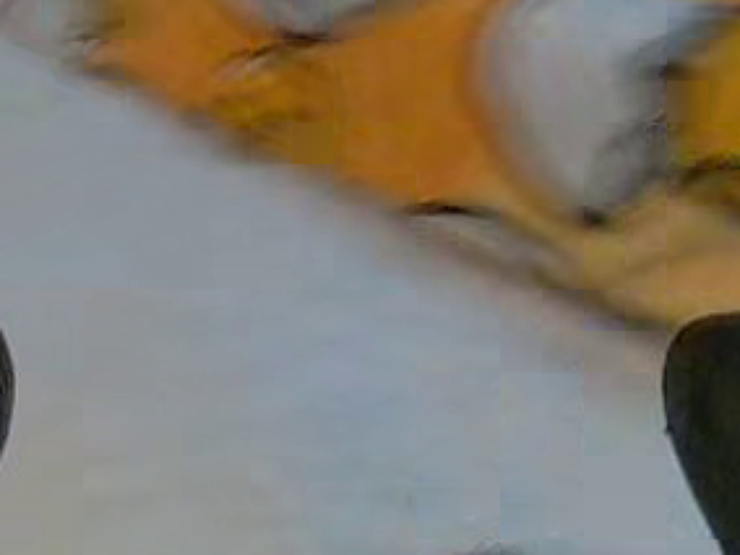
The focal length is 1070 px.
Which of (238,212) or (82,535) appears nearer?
(82,535)

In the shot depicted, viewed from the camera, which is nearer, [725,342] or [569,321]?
[725,342]

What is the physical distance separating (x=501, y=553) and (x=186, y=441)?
0.406 ft

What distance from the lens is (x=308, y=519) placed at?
0.342 m

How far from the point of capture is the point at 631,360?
389mm

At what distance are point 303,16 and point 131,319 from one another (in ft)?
0.602

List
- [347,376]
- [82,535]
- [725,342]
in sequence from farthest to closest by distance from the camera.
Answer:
[347,376] → [82,535] → [725,342]

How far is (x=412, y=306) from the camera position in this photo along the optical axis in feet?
1.421

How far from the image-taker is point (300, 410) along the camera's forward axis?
15.29 inches

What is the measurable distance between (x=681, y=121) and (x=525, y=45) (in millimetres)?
79

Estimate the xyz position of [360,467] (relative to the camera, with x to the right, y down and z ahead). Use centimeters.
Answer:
(-0.4, 6.4, 36.0)

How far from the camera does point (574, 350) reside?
0.399 m

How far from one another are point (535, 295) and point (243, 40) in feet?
0.769

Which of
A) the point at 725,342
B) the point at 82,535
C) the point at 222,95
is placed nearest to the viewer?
the point at 725,342

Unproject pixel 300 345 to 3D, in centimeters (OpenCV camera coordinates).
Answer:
(-2.8, 2.7, 42.1)

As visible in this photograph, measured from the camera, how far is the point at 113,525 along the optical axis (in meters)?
0.349

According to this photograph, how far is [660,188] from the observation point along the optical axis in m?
0.372

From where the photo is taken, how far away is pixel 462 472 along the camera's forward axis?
353 mm

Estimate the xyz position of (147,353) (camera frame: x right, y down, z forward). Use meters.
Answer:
(-0.092, 0.031, 0.427)

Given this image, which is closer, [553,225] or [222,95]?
[553,225]

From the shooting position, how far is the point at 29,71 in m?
0.705

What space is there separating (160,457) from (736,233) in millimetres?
211

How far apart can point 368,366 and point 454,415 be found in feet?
0.146
